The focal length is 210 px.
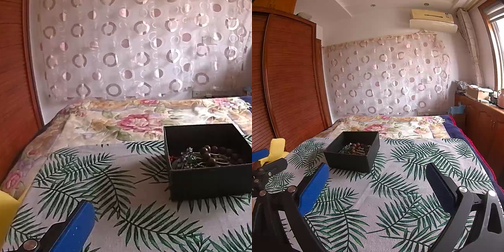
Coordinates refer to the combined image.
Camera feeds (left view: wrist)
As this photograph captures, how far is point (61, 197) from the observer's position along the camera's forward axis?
31.1cm

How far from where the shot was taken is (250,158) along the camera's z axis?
10.28 inches

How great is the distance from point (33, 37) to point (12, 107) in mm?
1346

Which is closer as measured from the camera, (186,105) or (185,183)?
(185,183)

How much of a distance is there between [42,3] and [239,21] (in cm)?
209.1

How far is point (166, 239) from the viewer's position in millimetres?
217

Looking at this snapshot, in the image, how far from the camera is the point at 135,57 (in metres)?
2.04

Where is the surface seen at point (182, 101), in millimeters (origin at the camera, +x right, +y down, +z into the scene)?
(394, -175, 1427)

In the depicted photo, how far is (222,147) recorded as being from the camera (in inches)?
12.26

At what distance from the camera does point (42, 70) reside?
2125 mm

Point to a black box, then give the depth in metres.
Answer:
(212, 179), 0.246 metres

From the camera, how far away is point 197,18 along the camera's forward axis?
1817 mm

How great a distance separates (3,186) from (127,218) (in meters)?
0.70

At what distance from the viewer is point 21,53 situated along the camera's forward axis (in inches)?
42.81

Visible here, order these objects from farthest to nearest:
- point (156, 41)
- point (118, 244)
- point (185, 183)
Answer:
point (156, 41)
point (185, 183)
point (118, 244)

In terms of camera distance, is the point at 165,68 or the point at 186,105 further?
the point at 165,68

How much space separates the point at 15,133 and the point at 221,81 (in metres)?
1.99

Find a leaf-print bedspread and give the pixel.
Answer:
[179, 250]

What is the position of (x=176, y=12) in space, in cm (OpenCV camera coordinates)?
(43.3, -114.8, 181.5)
